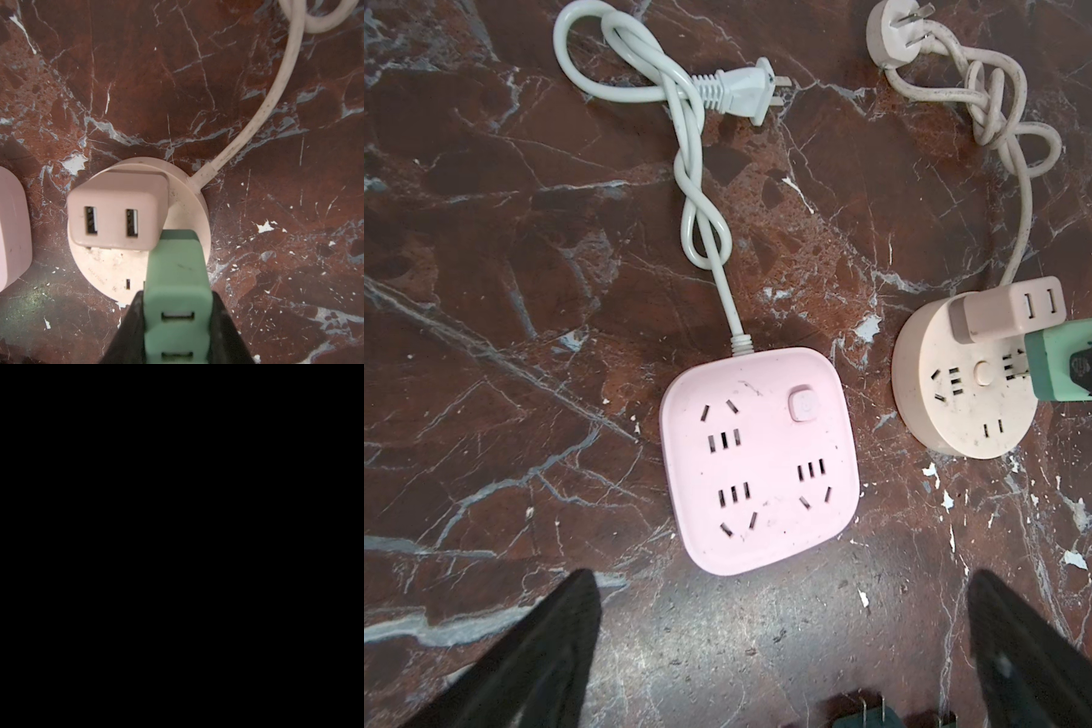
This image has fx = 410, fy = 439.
Q1. depth check: point (997,396) vs point (417,414), which is farther
(a) point (997,396) (b) point (417,414)
A1. a

Q2. how far is point (417,414) from the pink square socket located at (760,460) in real life
(a) 72 millimeters (b) 156 millimeters (c) 741 millimeters (d) 340 millimeters
A2. b

Q3. Would you say point (577,541) is behind point (898,151), depth-wise, from the camera's view?
(a) Yes (b) No
A3. b

Q4. Need depth of the green plug located at (1058,365) from the camera.
(a) 208 millimeters (b) 421 millimeters
A4. a

Q5. What is the depth separation between point (690,202) and point (825,70), the farther of the two?
(a) 86 millimeters (b) 47 millimeters
A5. b

Q6. How far back from the lens is the pink square socket located at (760,460)?
(a) 115 millimeters (b) 36 millimeters (c) 206 millimeters (d) 64 millimeters
A6. c

Q7. Estimate depth: point (802,174).
(a) 550 millimeters (b) 256 millimeters
A7. b

